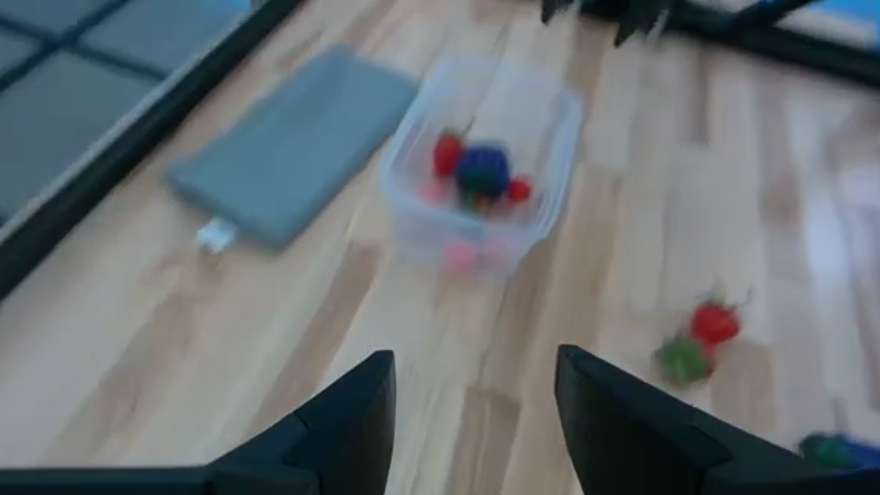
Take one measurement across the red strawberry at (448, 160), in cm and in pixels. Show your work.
True size ≈ 3.7 cm
Endpoints: (448, 133), (448, 176)
Size in the image = 176 − 133 = 43 px
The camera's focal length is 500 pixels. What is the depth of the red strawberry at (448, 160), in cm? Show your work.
Depth = focal length × true size / size in the image = 500 × 3.7 / 43 = 43.0 cm
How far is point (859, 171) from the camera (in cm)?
52.7
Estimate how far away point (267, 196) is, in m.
0.395
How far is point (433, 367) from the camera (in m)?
0.347
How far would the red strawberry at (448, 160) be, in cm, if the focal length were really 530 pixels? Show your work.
Depth = focal length × true size / size in the image = 530 × 3.7 / 43 = 45.6 cm
